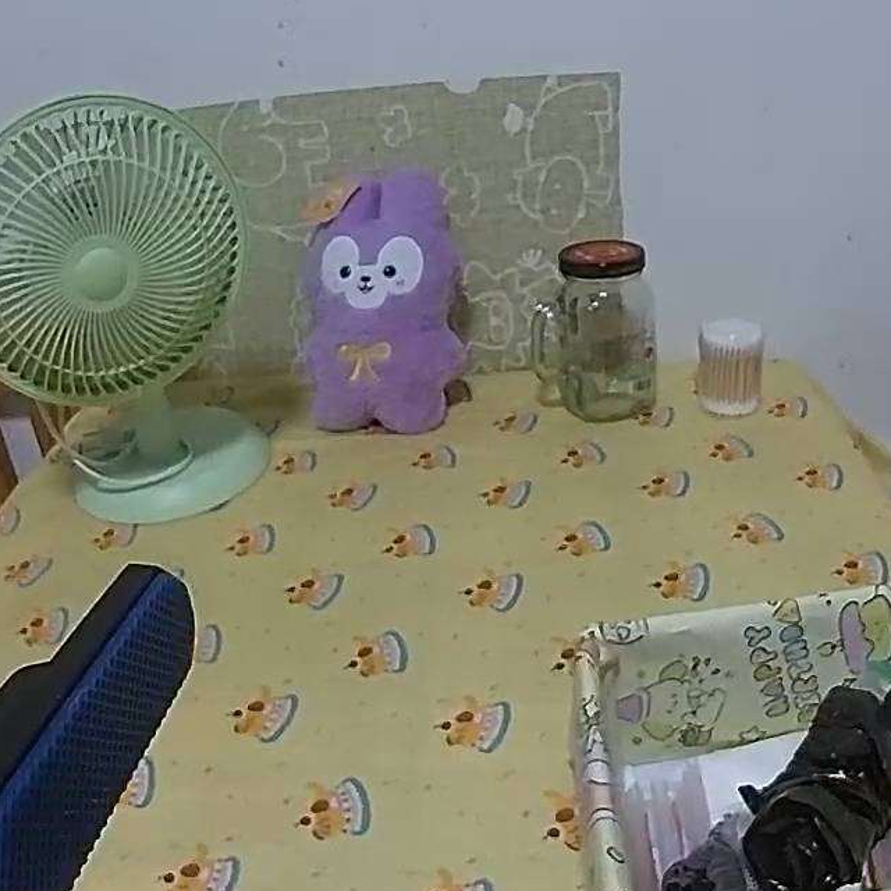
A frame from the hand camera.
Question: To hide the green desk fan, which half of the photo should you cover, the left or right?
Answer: left

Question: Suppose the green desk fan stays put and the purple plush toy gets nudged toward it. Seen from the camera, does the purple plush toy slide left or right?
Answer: left

